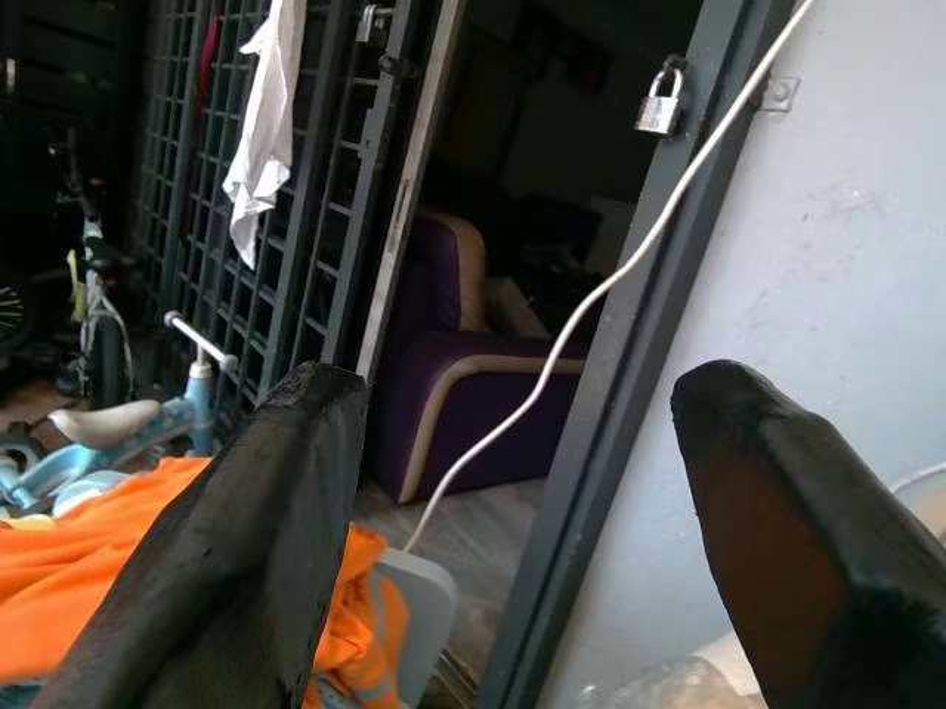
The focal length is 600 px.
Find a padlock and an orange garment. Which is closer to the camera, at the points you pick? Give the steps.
Padlock: pixel (658, 117), depth: about 64.9 cm
Orange garment: pixel (61, 564), depth: about 30.2 cm
Depths: 30.2 < 64.9
Closer: orange garment
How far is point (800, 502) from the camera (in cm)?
6.5
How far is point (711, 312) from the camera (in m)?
0.715
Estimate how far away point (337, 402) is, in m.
0.083
